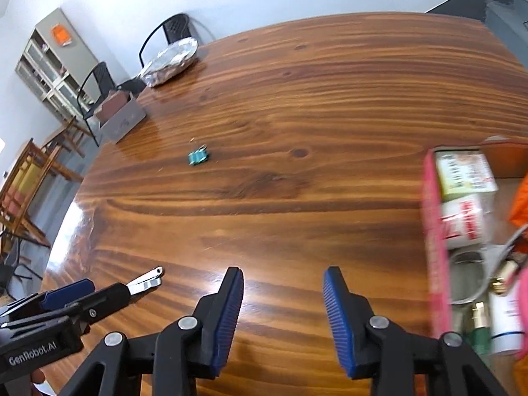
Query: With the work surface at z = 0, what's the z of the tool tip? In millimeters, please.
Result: About 94 millimeters
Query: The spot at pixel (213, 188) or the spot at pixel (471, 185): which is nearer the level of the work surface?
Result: The spot at pixel (213, 188)
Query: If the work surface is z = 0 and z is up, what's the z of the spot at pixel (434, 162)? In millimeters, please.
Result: About 50 millimeters
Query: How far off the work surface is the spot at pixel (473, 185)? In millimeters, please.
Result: About 48 millimeters
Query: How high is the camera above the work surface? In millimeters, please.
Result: About 218 millimeters
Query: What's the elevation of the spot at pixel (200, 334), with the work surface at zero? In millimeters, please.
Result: About 143 millimeters
